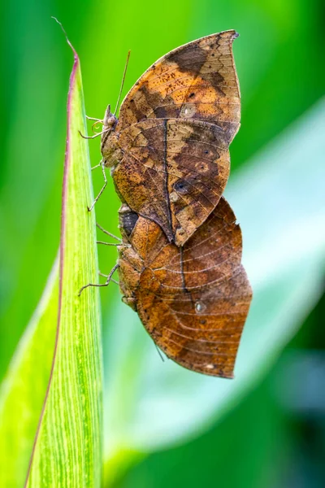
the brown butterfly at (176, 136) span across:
4.0 centimeters
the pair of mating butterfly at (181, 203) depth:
28.5 centimeters
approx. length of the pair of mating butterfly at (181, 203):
9.9 centimeters
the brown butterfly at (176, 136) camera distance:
28.2 centimeters
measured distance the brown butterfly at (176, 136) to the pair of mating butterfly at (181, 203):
2.1 centimeters
